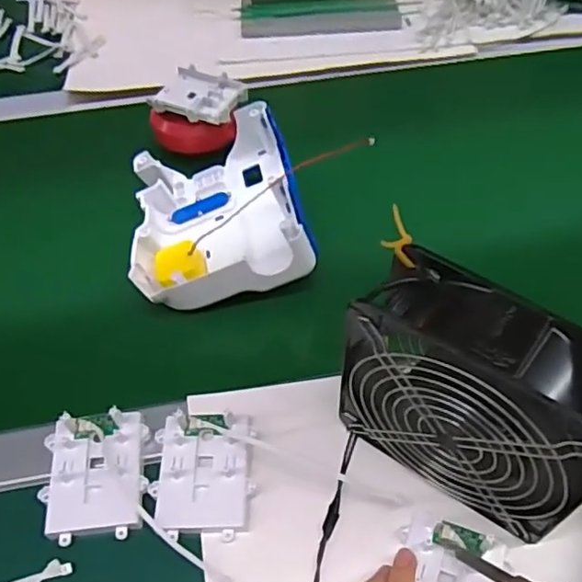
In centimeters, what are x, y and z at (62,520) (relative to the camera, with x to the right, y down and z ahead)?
(-14.7, 14.9, 38.1)

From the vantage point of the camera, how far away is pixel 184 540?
0.377 metres

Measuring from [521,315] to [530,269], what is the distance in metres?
0.928

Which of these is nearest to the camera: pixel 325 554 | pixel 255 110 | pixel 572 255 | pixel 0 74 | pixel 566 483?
pixel 566 483

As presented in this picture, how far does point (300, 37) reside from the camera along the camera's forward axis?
776mm

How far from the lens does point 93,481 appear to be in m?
0.400

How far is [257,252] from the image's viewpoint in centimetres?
52.3

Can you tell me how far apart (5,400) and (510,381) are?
877mm

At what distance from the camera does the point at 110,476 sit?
0.401m

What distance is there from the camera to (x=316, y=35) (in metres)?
0.777

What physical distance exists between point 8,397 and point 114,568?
66.8 cm

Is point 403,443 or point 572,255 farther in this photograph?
point 572,255

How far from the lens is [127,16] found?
81.1 cm

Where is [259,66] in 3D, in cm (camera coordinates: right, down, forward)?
(-3.6, -26.0, 74.4)

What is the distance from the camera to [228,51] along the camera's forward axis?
30.01 inches

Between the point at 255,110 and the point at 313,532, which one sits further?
the point at 255,110

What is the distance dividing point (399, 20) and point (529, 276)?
59.0cm

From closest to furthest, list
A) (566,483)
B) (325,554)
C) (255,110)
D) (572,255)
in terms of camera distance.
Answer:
(566,483) → (325,554) → (255,110) → (572,255)

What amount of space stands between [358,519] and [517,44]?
2.023 feet

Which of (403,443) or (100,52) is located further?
(100,52)

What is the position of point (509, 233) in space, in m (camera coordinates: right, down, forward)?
(0.406, -0.105, 1.138)

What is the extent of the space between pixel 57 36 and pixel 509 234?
0.805 meters

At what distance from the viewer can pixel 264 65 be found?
0.746m
